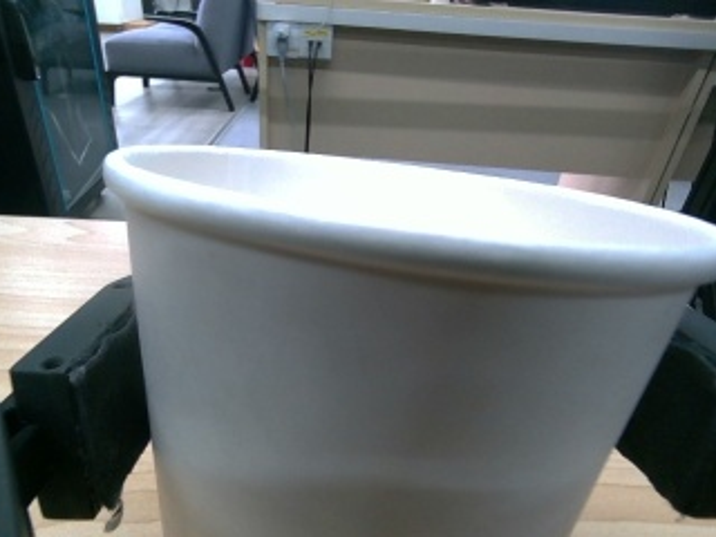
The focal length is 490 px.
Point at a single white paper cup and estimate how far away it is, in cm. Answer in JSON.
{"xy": [417, 370], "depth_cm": 5.1}
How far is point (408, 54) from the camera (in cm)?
129.5
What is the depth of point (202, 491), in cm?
6.7
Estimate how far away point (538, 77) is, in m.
1.318
